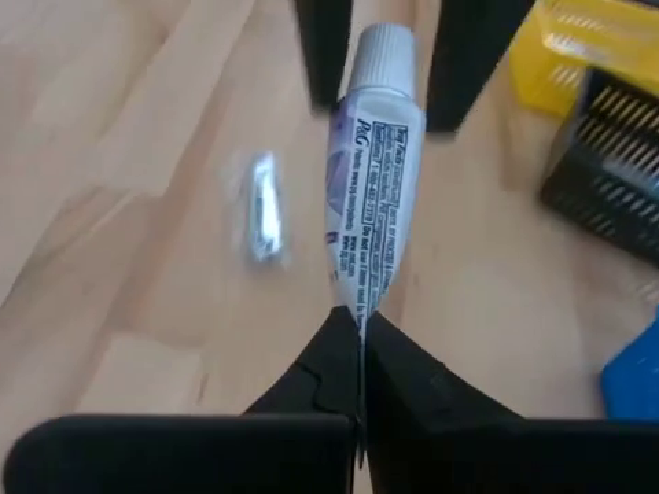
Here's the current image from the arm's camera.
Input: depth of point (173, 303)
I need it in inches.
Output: 8.4
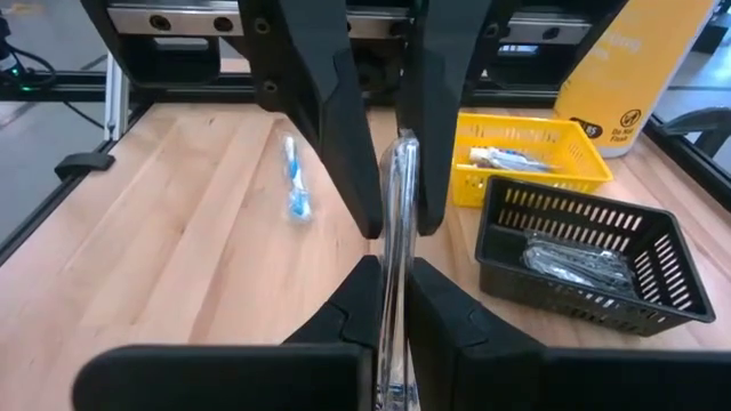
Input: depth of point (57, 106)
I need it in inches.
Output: 22.2
